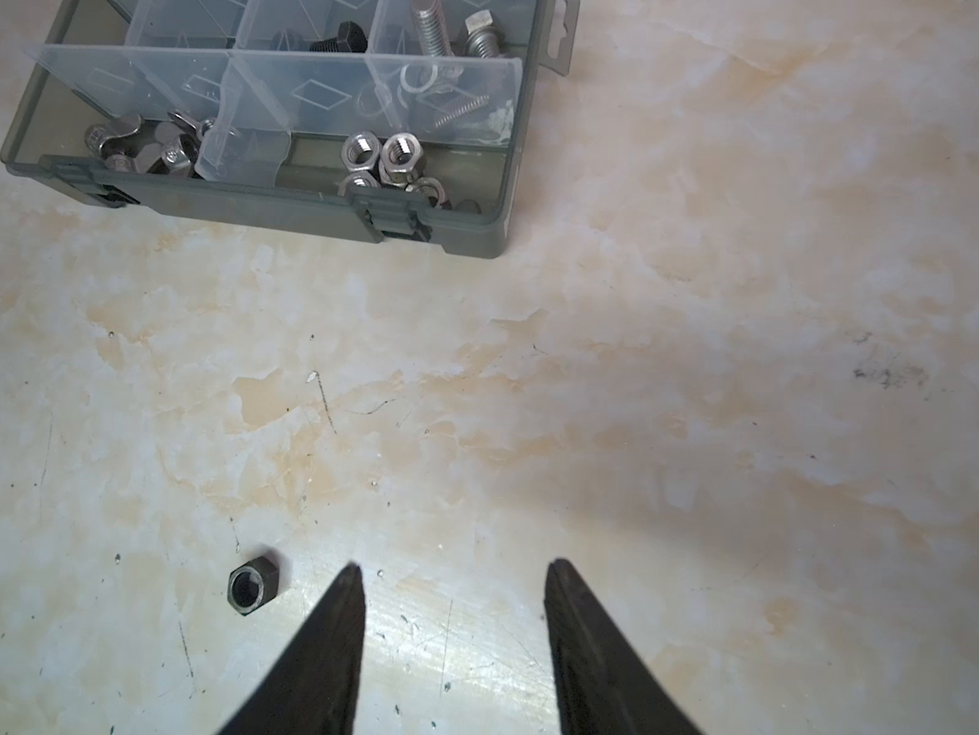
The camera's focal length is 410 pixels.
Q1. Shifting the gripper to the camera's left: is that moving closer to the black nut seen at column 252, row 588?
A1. yes

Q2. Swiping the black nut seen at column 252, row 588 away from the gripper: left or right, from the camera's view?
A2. left

